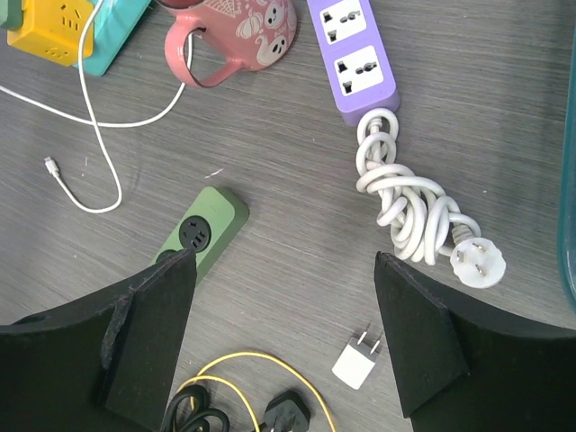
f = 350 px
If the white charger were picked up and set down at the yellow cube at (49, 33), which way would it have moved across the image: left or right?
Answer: left
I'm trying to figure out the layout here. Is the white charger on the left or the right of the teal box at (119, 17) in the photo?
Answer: right
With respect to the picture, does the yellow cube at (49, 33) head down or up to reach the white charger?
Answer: down
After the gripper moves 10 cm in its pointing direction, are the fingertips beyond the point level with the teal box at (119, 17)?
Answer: no
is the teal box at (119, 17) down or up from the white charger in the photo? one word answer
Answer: up
